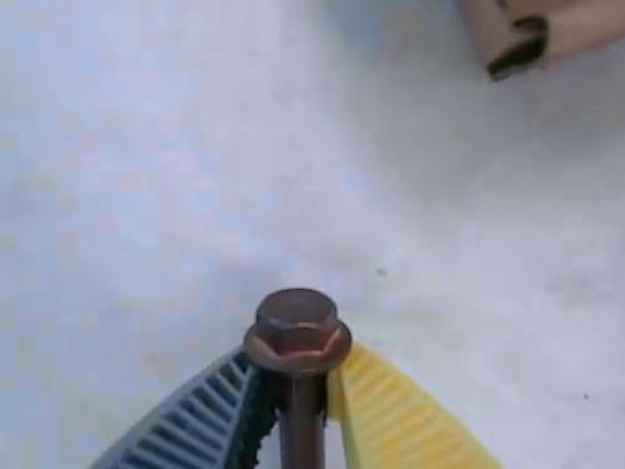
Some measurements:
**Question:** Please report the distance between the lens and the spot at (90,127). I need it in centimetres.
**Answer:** 15 cm

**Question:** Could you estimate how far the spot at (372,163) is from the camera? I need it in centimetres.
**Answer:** 14 cm

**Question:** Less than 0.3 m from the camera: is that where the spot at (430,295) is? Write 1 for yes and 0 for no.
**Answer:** 1

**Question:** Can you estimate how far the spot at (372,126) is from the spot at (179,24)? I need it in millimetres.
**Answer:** 52 mm

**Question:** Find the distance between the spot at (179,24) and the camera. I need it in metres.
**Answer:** 0.14 m

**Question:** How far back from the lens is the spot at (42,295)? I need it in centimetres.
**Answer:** 16 cm

